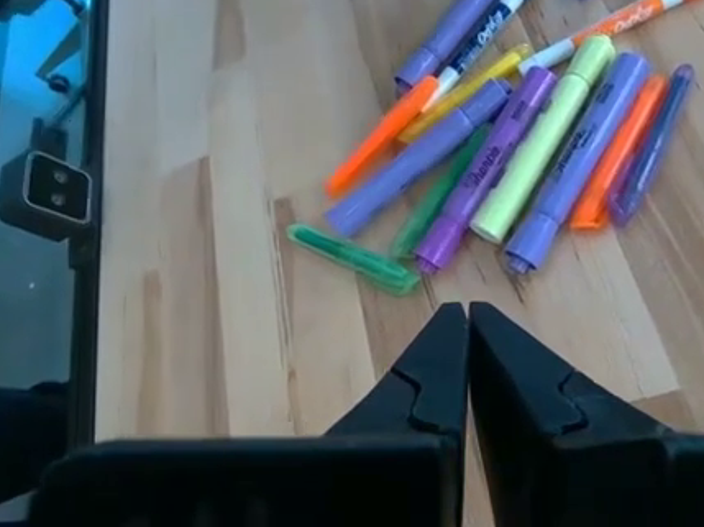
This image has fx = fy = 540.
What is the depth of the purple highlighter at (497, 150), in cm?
27.5
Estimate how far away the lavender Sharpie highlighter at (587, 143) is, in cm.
26.7
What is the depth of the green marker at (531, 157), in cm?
27.8
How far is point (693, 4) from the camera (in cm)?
27.6
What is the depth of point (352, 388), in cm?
26.7
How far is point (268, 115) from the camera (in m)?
0.353
